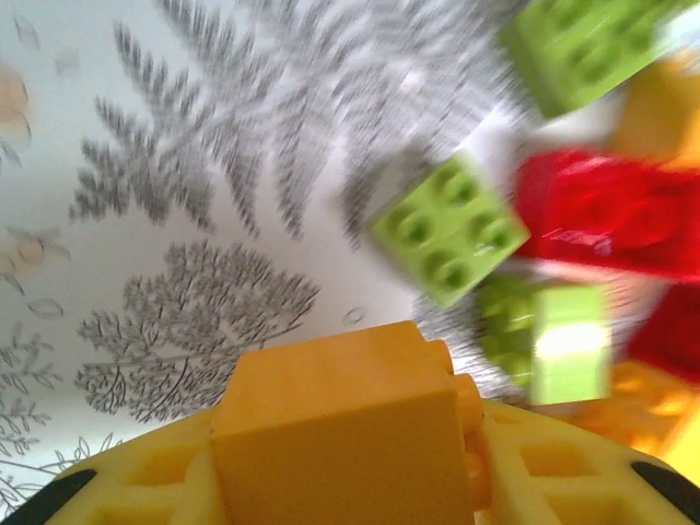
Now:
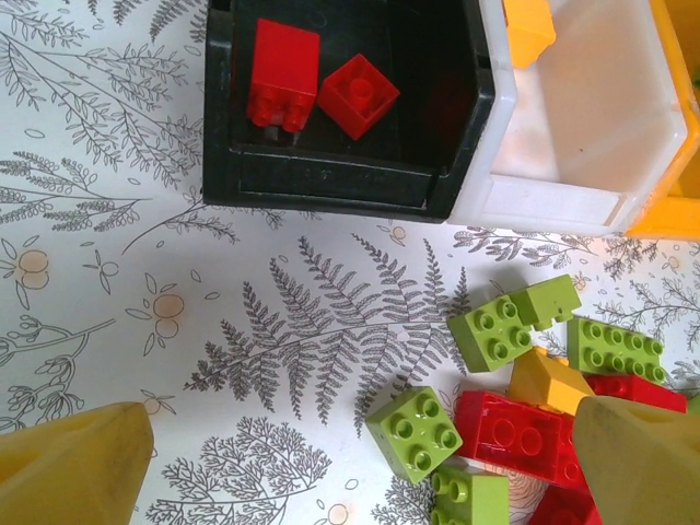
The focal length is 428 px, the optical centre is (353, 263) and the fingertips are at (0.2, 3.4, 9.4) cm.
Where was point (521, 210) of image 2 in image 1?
out of view
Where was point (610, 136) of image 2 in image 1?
out of view
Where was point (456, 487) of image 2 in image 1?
[506, 311]
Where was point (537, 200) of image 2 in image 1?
out of view
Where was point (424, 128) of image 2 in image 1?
out of view
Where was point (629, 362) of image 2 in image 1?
out of view
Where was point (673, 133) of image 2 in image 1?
out of view
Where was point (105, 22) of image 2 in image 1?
out of view
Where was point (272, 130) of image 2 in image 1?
out of view
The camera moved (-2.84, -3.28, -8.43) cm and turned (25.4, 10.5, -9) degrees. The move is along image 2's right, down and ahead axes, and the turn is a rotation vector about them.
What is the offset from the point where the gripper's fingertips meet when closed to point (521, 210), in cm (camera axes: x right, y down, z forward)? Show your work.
In image 1: out of view, so can't triangulate
Estimated depth ≈ 22.7 cm
Right of the camera = (x − centre x) × depth / focal length = (521 − 353) × 22.7 / 428 = 8.9 cm
Down from the camera = (y − centre y) × depth / focal length = (210 − 263) × 22.7 / 428 = -2.8 cm
Offset = (right, down, depth) − fingertips = (8.9, -2.8, 22.7) − (0.2, 3.4, 9.4) = (8.7, -6.2, 13.3) cm
Between the fingers? no
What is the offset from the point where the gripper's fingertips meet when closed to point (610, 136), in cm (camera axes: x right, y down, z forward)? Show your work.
In image 1: out of view, so can't triangulate
Estimated depth ≈ 26.0 cm
Right of the camera ≈ 15.8 cm
Down from the camera ≈ -7.8 cm
Offset = (right, down, depth) − fingertips = (15.8, -7.8, 26.0) − (0.2, 3.4, 9.4) = (15.6, -11.2, 16.6) cm
Between the fingers? no
